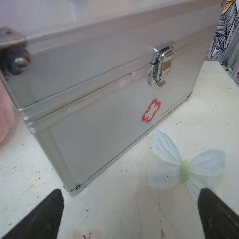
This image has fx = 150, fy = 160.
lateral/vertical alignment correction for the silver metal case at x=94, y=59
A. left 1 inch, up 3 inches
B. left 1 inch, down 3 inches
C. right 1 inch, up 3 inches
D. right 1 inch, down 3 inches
A
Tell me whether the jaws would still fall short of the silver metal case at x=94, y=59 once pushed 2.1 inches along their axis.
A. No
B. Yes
A
